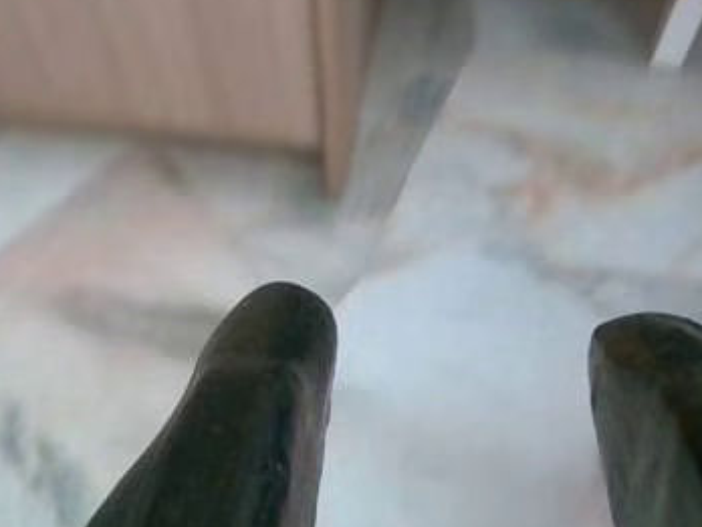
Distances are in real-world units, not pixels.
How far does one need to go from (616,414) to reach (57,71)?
0.763m

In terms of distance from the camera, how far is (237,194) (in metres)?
0.869

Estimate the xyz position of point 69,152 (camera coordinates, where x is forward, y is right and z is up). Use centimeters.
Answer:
(89.5, -29.7, 11.7)

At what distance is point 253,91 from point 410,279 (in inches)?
9.27

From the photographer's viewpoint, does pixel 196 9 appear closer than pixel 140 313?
Yes

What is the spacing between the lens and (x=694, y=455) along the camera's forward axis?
67 millimetres

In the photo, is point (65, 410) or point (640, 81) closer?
point (65, 410)

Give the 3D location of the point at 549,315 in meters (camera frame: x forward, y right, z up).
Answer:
(0.797, 0.198, -0.052)

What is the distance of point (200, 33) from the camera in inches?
27.36

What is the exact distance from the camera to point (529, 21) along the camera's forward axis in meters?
0.992

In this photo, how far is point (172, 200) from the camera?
2.837 feet

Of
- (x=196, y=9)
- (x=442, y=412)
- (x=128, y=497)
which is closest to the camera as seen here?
(x=128, y=497)

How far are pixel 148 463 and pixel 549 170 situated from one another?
2.809ft

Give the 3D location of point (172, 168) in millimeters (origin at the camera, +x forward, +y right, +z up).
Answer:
(885, -186, 100)

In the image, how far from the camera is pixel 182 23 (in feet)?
2.254

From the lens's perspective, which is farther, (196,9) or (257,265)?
(257,265)

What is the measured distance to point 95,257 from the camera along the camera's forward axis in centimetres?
83.4

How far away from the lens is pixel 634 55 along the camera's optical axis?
0.966 m

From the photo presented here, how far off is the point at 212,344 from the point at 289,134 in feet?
2.342

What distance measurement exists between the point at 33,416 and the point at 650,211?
2.114ft

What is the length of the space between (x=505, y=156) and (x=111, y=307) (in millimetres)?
439

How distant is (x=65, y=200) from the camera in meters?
0.866

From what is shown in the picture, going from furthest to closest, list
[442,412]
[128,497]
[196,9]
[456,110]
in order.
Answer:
[456,110], [442,412], [196,9], [128,497]
